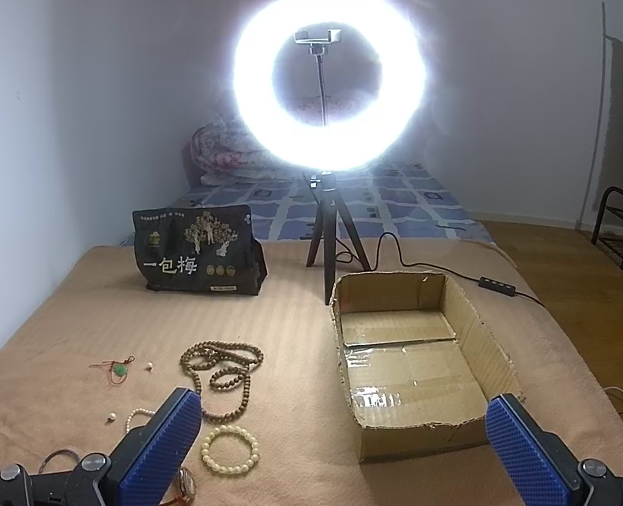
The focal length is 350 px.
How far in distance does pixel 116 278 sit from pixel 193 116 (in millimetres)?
940

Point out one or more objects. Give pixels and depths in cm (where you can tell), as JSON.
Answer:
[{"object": "open cardboard box", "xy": [411, 361], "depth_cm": 39.5}, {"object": "bracelet", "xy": [230, 448]}]

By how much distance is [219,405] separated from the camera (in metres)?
0.35

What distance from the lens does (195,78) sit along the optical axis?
1.28m

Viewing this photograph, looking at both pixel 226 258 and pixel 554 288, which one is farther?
pixel 554 288

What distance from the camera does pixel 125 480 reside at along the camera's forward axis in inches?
2.29

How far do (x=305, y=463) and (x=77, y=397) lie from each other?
0.32 metres

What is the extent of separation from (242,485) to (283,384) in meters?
0.14

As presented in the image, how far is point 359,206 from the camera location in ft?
3.35

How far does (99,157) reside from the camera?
2.512 feet

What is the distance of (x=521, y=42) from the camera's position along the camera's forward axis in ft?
4.38

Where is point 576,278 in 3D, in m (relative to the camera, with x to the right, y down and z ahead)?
(1.177, 0.082, 1.199)

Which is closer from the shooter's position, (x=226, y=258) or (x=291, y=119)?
(x=291, y=119)

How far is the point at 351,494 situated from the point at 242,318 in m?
0.31

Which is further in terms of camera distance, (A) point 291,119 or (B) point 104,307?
(B) point 104,307

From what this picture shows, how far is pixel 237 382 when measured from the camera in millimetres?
383

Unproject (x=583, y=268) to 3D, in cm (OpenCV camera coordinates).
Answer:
(130.5, 3.5, 128.1)

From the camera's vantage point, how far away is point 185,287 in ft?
1.89
